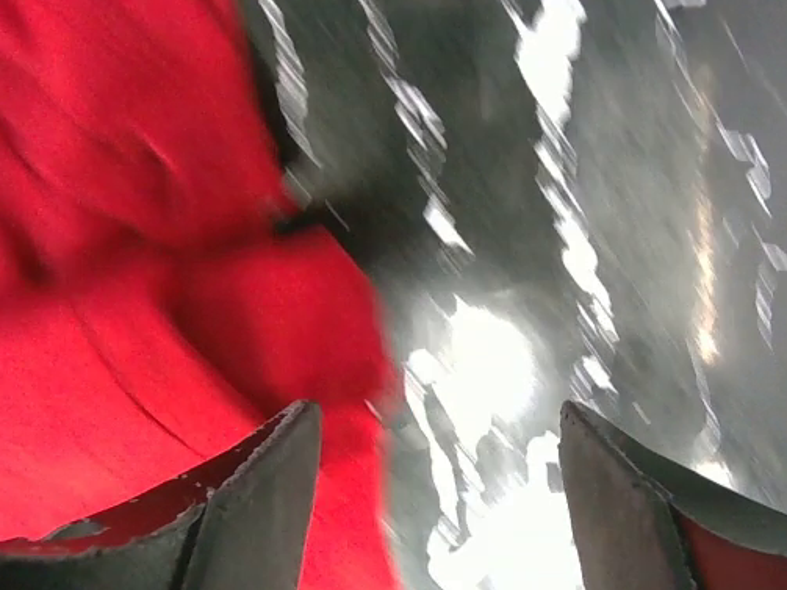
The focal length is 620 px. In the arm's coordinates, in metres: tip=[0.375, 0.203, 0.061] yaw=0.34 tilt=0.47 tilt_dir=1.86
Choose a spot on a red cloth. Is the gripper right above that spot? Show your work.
Red cloth: pixel (127, 321)
Spot straight below the gripper: (435, 336)
Offset right in the picture: about -0.070 m
Offset up in the picture: about 0.026 m
Picture right, in the arm's axes = (cos(yaw), sin(yaw)) = (cos(0.34), sin(0.34)) = (0.943, 0.333)
Picture up, in the arm's axes = (-sin(yaw), cos(yaw)) = (-0.333, 0.943)
Move = offset right * picture right + offset up * picture up = -0.070 * (0.943, 0.333) + 0.026 * (-0.333, 0.943) = (-0.075, 0.001) m
Target = tip + move = (0.375, 0.203) + (-0.075, 0.001) = (0.300, 0.204) m
Distance to move = sqrt((-0.075)^2 + 0.001^2) = 0.075 m
Lined up (within 0.02 m)? 0.075 >= 0.02, so no
